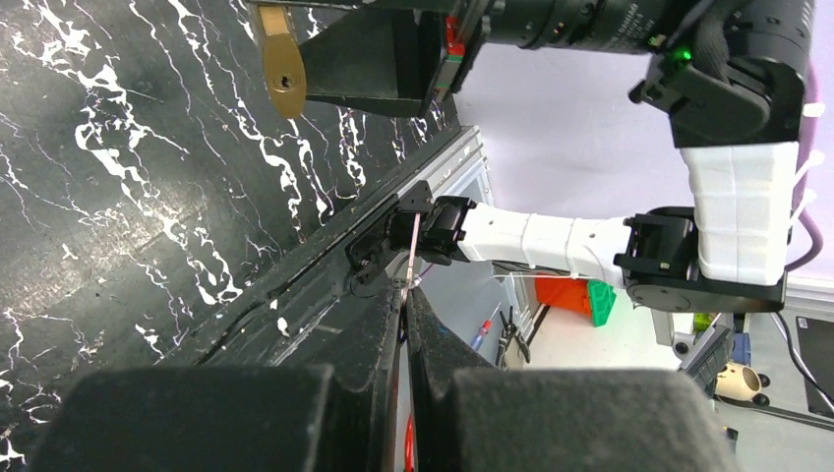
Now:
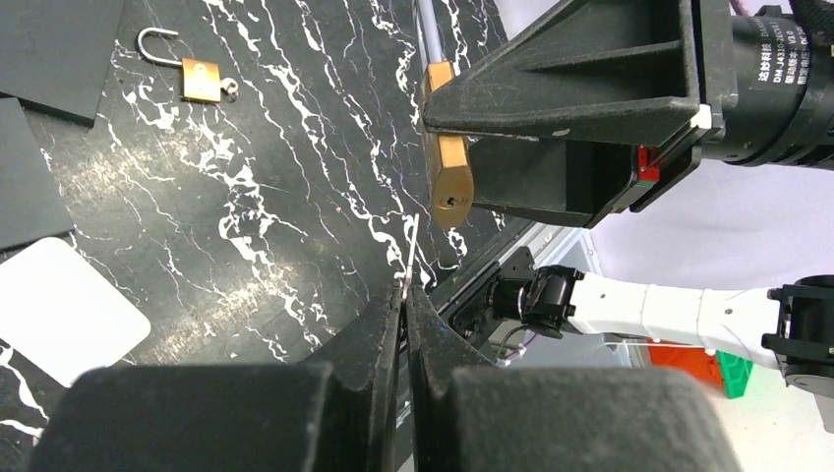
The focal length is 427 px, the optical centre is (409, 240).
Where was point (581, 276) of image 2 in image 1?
[474, 205]
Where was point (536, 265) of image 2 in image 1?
[434, 198]
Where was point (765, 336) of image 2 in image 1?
[617, 256]
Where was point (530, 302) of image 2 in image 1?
[425, 228]
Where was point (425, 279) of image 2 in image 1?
[321, 207]
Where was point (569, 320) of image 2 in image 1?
[459, 245]
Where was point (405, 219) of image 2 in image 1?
[301, 144]
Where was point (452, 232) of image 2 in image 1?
[351, 161]
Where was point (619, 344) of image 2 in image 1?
[506, 276]
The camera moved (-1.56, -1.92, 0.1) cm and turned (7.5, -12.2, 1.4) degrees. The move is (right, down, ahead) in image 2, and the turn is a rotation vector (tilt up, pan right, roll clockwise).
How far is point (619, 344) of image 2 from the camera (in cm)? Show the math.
Same point in image 1: (506, 276)
Lens distortion: small
With the camera's turn undone = (506, 276) rotated by (-7.5, 12.2, -1.4) degrees = (613, 335)
Parallax in y = 335 − 344 = -9 px, too small to triangulate
Estimated depth ≈ 87.6 cm
